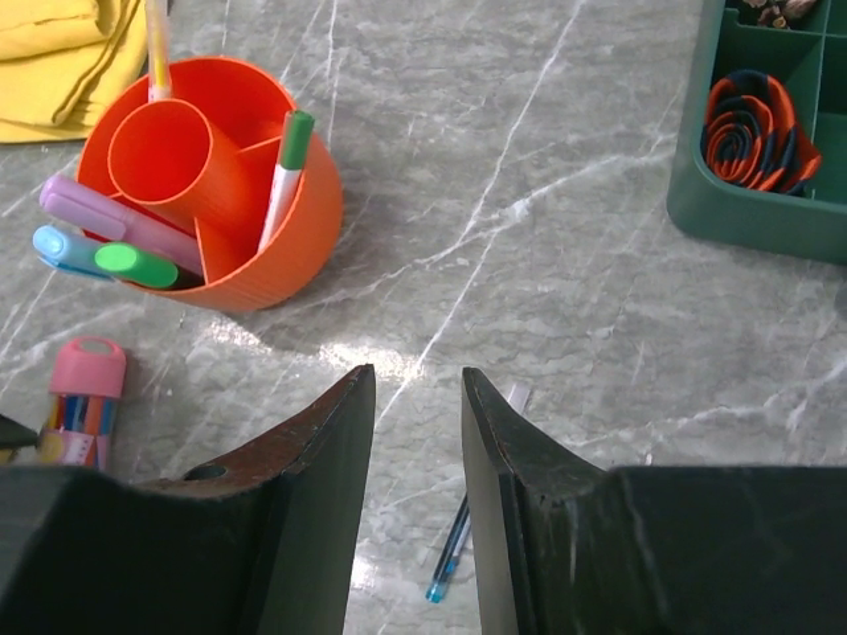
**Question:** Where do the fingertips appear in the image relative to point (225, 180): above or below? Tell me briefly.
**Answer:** In the image, the fingertips are below point (225, 180).

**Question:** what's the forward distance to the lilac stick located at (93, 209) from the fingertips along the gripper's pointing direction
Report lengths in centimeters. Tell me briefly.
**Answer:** Close to 15.2 centimetres.

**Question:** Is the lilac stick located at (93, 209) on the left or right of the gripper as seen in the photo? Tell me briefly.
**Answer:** Should be left.

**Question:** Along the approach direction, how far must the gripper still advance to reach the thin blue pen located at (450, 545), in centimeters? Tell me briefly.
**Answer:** About 1.3 centimetres.

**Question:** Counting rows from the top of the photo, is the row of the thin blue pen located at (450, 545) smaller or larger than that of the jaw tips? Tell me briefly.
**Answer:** The row number is larger for the thin blue pen located at (450, 545).

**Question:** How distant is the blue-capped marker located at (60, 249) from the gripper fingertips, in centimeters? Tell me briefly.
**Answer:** About 20.6 centimetres.

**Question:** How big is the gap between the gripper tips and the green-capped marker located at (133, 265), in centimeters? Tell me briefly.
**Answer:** Approximately 18.3 centimetres.

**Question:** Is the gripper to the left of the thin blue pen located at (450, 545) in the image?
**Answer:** yes

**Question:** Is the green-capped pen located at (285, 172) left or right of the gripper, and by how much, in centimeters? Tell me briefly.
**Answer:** Maybe 7.8 centimetres left.

